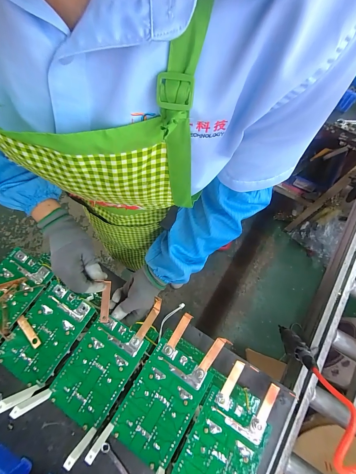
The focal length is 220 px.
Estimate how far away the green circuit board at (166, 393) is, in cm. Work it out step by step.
Opposite edges: (191, 358), (134, 454)
Actual span ~ 19.3 cm
Apparent span = sqrt((191 - 134)**2 + (454 - 358)**2) = 112 px
Distance = focal length * actual span / apparent span = 220 * 19.3 / 112 = 37.9 cm
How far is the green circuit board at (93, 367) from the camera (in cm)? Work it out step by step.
Opposite edges: (125, 326), (67, 416)
Actual span ~ 19.4 cm
Apparent span = sqrt((125 - 67)**2 + (416 - 326)**2) = 107 px
Distance = focal length * actual span / apparent span = 220 * 19.4 / 107 = 39.9 cm
